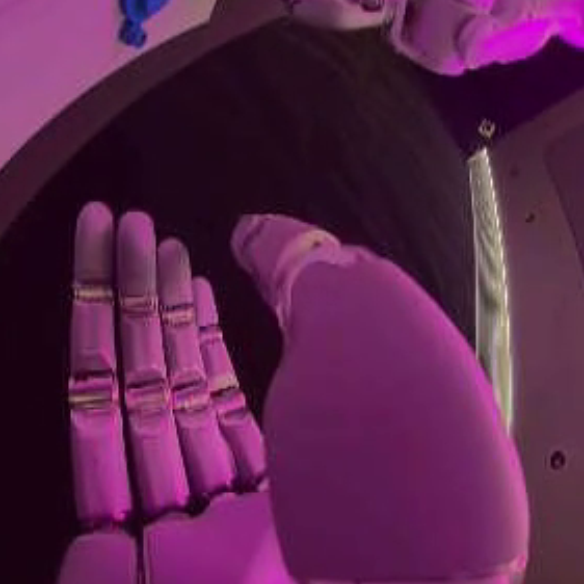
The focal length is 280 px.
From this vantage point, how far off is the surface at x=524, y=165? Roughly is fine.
176 cm
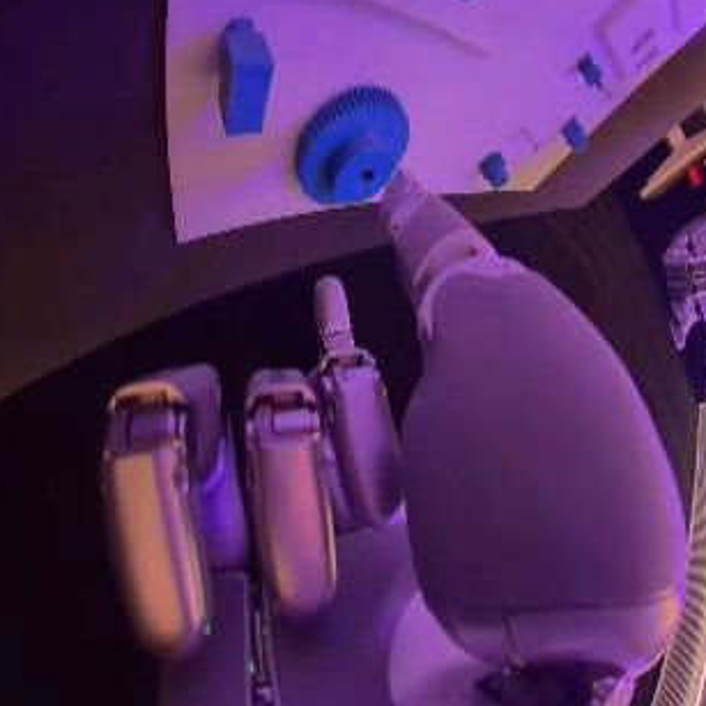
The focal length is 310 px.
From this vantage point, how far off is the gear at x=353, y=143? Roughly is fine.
13 cm
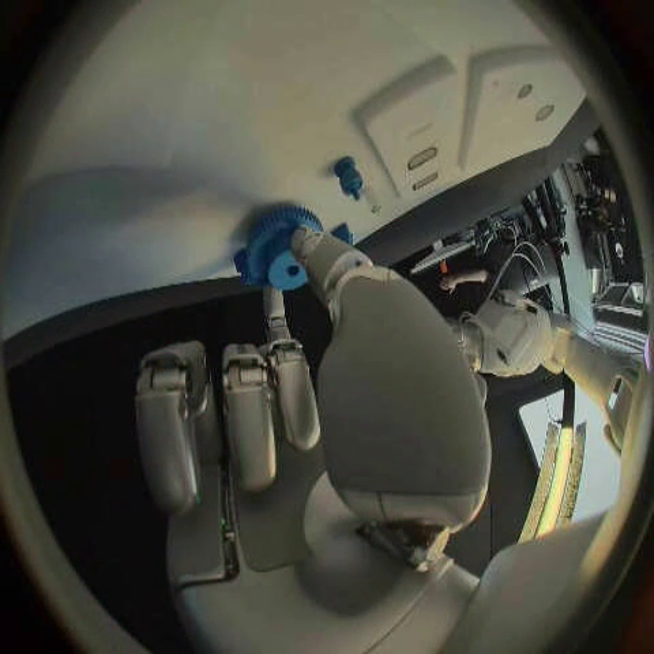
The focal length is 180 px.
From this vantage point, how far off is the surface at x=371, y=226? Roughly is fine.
22 cm
